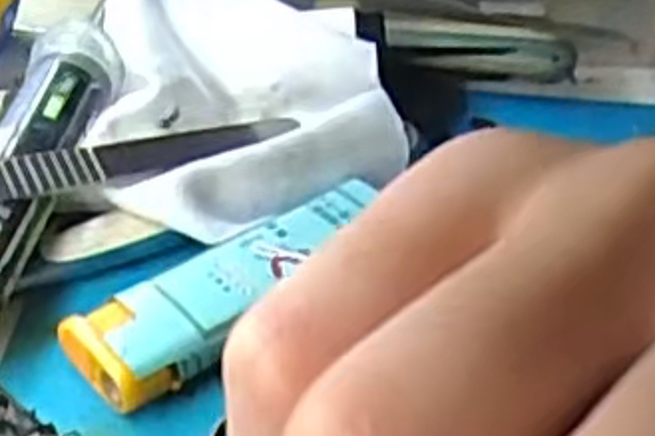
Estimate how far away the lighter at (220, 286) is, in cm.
23.8
